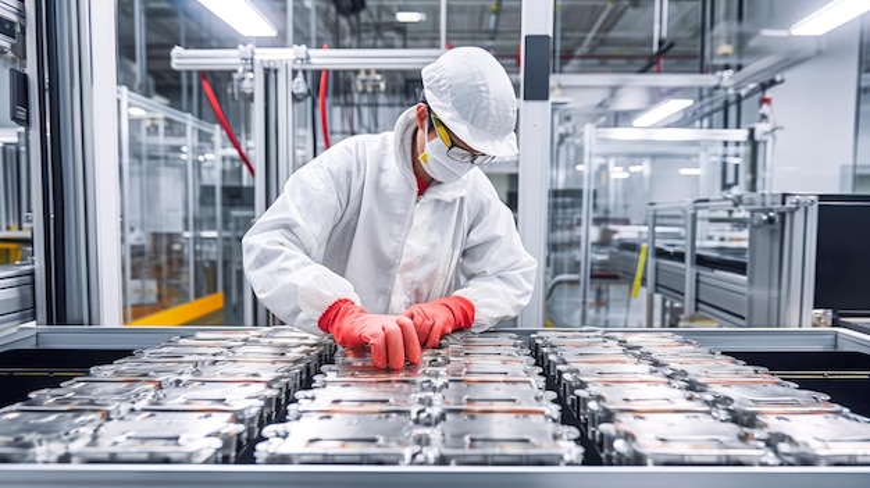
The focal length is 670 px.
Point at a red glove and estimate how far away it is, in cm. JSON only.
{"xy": [371, 332], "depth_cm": 129.1}
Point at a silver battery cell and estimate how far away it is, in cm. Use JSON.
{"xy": [681, 441], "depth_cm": 97.3}
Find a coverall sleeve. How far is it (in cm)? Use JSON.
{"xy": [302, 242], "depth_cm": 160.7}
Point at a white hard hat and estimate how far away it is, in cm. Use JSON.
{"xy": [474, 99], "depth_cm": 151.8}
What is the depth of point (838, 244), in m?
2.136
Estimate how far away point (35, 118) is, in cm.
163.6
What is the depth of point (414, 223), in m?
1.756
